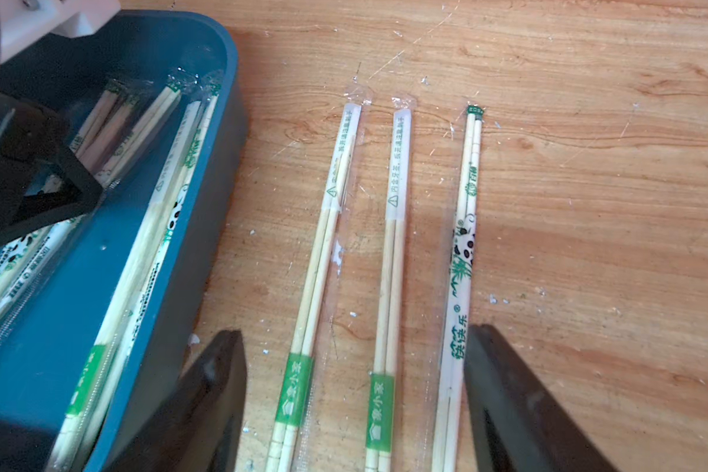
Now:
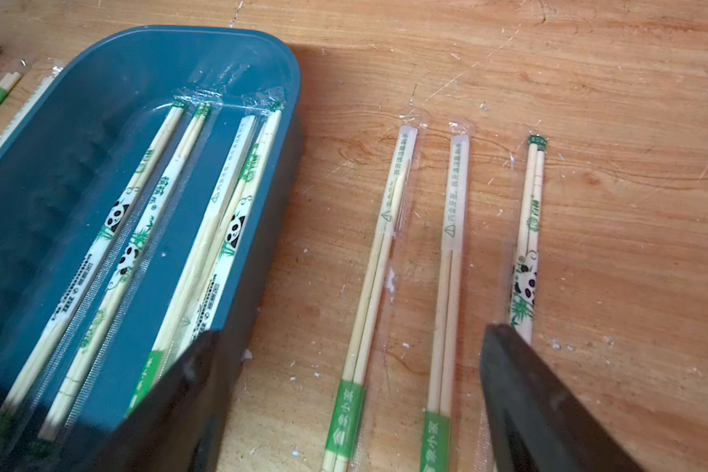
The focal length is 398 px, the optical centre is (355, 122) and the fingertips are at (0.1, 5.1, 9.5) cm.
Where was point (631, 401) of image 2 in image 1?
[560, 343]
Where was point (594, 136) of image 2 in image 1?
[527, 103]
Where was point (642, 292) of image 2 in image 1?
[570, 244]
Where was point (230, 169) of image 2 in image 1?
[175, 156]
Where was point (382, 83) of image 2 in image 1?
[326, 63]
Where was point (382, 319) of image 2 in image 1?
[329, 291]
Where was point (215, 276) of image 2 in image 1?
[157, 264]
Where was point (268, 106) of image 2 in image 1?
[210, 90]
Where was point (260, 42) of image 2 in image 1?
[198, 25]
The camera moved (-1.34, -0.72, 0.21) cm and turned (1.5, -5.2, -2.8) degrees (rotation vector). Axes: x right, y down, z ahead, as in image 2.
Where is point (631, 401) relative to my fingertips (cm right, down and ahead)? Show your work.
Same point in image 1: (560, 343)
Lens distortion: small
With the camera's turn undone = (560, 343) rotated by (-1.5, 5.2, 2.8) degrees = (599, 380)
Shift in x = 599 - 631 = -32 px
Pixels from centre = 599 - 355 = 244 px
Depth = (focal length * move right - pixels from centre * move ahead) / shift = (398 * (-1.34) - 244 * 0.21) / (-32) = (-533.32 - 51.24) / (-32) = -584.56 / (-32) = 18.3 cm
Right of the camera ~ 12.8 cm
Down from the camera ~ 12.1 cm
From the fingertips = (right, down, depth) - fingertips = (12.8, 12.1, 18.3) - (0.1, 5.1, 9.5) = (12.7, 7.0, 8.8) cm
Would closing now pinch that exact spot? no
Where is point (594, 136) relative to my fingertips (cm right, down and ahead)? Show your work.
Same point in image 1: (527, 103)
Lens distortion: small
With the camera's turn undone = (527, 103) rotated by (-1.5, 5.2, 2.8) degrees = (572, 123)
Shift in x = 572 - 594 = -22 px
Pixels from centre = 572 - 355 = 217 px
Depth = (focal length * move right - pixels from centre * move ahead) / shift = (398 * (-1.34) - 217 * 0.21) / (-22) = (-533.32 - 45.57) / (-22) = -578.89 / (-22) = 26.3 cm
Right of the camera = (x - centre x) * depth / focal length = (594 - 355) * 26.3 / 398 = 15.8 cm
Down from the camera = (y - centre y) * depth / focal length = (136 - 122) * 26.3 / 398 = 0.9 cm
From the fingertips = (right, down, depth) - fingertips = (15.8, 0.9, 26.3) - (0.1, 5.1, 9.5) = (15.7, -4.2, 16.8) cm
Would closing now pinch that exact spot? no
